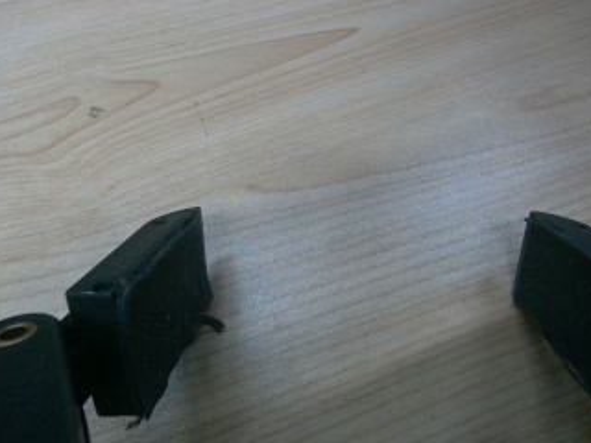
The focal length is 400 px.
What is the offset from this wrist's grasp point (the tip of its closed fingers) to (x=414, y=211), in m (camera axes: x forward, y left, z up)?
(0.027, -0.024, 0.011)

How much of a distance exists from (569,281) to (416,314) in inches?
2.04

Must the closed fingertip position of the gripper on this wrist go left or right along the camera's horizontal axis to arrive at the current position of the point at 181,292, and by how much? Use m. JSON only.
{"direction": "left", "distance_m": 0.042}

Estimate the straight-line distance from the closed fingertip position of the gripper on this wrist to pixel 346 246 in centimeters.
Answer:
2.4

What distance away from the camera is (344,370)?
12.0 cm

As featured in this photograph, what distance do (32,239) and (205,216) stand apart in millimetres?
60

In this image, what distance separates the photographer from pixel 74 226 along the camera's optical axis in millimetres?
146

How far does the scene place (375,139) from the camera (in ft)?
0.503

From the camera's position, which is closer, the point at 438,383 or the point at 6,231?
the point at 438,383

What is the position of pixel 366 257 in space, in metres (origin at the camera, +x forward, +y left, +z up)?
(0.134, -0.024, -0.012)

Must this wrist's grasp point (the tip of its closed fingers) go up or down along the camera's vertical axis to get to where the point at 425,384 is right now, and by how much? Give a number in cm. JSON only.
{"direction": "down", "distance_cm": 4.1}

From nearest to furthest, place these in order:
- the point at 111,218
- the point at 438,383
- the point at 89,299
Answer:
the point at 89,299 < the point at 438,383 < the point at 111,218

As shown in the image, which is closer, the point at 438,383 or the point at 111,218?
the point at 438,383

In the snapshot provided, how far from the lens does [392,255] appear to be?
134mm

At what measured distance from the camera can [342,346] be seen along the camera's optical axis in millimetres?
123

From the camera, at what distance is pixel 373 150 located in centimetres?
15.1

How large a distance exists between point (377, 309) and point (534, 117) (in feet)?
0.335

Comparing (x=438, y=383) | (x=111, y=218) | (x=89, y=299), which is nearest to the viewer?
(x=89, y=299)

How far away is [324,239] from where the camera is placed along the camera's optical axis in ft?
0.452

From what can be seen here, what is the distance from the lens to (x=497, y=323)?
0.122 m

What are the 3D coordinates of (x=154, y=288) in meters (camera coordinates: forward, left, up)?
(0.077, 0.026, -0.013)

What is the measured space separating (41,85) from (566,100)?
21.8 cm

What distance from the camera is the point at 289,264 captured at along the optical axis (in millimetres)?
135

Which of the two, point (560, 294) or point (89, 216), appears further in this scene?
point (89, 216)

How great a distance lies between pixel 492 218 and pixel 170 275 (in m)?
0.109

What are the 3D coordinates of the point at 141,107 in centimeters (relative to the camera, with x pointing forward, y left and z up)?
(16.7, 6.2, 4.6)

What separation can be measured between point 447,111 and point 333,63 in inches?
2.06
